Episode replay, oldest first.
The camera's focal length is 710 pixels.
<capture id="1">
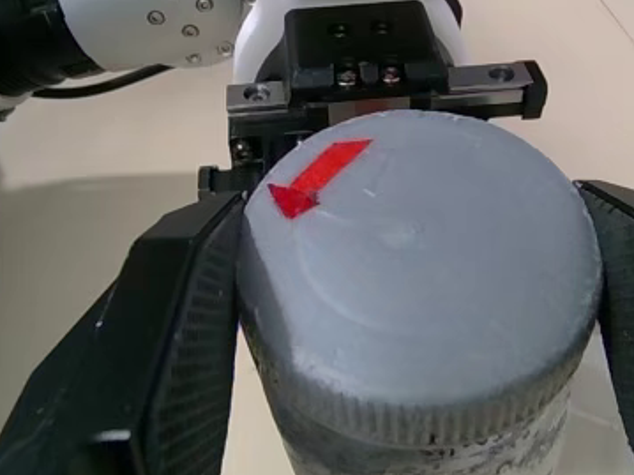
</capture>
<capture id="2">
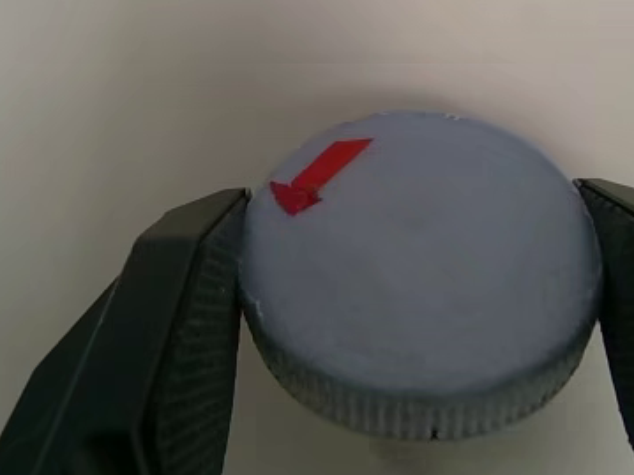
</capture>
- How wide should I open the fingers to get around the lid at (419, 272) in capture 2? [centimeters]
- roughly 4.4 cm
